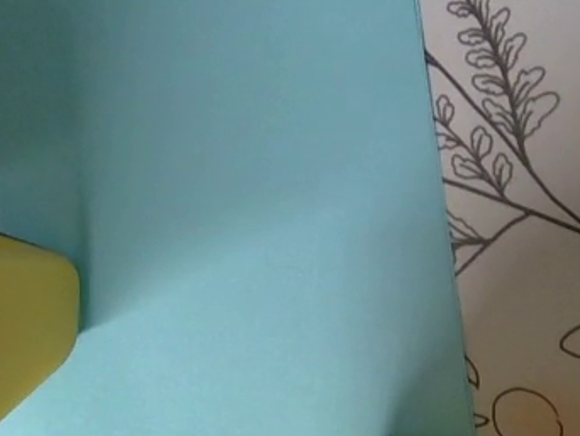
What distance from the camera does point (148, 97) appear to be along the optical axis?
102 mm

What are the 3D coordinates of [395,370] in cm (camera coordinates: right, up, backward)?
(1.4, -2.0, -8.8)

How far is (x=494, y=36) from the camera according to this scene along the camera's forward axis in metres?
0.07

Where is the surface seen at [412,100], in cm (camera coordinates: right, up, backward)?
(1.5, 1.4, -7.8)

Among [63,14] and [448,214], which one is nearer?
[448,214]

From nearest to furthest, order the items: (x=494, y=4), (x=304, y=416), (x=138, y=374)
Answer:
(x=494, y=4) < (x=304, y=416) < (x=138, y=374)

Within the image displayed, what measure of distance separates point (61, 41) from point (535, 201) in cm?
7.9

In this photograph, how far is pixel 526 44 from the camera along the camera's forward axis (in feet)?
0.22

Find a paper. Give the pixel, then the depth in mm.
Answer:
[170, 121], 101 mm

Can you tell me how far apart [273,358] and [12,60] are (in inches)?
2.66

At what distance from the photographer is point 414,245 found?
8.2 cm

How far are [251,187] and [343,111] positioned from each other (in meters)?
0.02

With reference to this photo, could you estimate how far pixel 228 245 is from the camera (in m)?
0.10

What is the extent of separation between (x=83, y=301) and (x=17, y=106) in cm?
3.5

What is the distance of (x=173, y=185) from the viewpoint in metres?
0.10

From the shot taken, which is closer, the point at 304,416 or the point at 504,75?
the point at 504,75

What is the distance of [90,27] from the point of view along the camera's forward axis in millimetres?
106

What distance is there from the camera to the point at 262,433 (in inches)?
4.13
